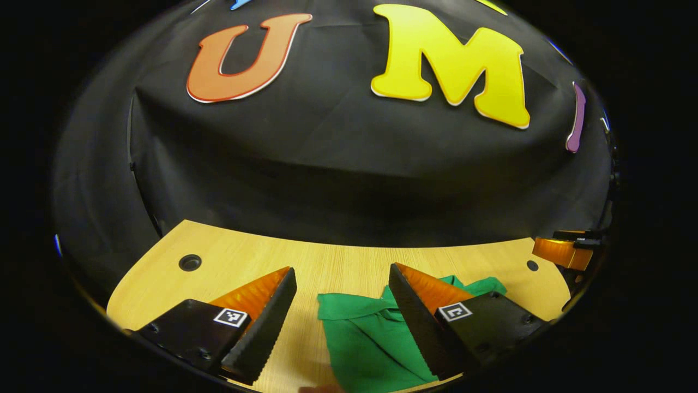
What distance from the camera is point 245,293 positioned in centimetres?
7.3

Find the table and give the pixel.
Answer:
[338, 267]

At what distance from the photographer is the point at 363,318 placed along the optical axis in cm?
19.6

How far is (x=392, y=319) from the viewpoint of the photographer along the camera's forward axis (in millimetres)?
193

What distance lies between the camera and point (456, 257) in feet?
1.138

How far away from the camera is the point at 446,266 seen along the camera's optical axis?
31.4 cm

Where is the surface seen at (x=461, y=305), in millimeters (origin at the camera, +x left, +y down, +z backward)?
(-53, 56, -53)

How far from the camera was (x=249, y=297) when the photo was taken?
70 millimetres

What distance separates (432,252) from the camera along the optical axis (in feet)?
1.175

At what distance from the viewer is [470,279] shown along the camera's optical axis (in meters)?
0.271

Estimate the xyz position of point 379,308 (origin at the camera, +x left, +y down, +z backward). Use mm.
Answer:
(-47, 184, -208)
